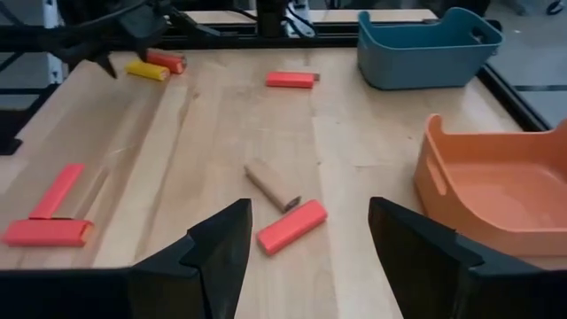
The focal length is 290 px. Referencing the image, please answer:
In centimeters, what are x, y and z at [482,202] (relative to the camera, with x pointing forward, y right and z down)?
(32.0, 22.2, 4.7)

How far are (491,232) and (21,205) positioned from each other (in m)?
0.47

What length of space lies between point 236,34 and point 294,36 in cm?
11.5

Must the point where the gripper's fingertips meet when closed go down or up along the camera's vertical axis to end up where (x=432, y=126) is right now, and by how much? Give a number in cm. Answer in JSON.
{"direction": "up", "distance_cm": 5.6}

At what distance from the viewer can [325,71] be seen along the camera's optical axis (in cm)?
50.6

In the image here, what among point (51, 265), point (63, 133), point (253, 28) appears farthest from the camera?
point (253, 28)

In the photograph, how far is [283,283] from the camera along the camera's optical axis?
0.27m

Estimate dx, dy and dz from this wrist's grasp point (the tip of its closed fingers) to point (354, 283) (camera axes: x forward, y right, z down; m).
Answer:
(0.155, 0.054, 0.095)

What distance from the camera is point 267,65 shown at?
51.8cm

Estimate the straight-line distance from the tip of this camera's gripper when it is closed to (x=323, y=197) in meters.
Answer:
0.22

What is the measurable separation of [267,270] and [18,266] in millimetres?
239

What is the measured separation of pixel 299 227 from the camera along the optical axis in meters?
0.29

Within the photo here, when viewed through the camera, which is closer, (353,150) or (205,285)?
(205,285)

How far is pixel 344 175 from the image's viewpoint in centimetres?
34.9

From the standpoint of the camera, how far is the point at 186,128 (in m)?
0.41

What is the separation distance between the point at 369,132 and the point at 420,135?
0.07 m

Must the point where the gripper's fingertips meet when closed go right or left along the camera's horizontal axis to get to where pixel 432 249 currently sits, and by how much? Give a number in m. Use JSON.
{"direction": "right", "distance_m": 0.025}

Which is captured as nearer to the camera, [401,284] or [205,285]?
[205,285]

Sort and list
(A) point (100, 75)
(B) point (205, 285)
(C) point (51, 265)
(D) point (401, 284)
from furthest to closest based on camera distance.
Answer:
1. (A) point (100, 75)
2. (C) point (51, 265)
3. (D) point (401, 284)
4. (B) point (205, 285)

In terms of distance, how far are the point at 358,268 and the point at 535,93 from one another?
2.34 m

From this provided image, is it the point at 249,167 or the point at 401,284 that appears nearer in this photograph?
the point at 401,284

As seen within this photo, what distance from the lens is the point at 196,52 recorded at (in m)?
0.55

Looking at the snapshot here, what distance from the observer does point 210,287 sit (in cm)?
6.4

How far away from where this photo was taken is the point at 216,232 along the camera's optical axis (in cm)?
7.4

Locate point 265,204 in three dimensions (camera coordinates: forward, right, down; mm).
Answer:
(322, -22, 48)

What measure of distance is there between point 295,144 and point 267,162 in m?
0.05

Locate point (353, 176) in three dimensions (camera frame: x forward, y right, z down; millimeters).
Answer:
(348, 83, 19)
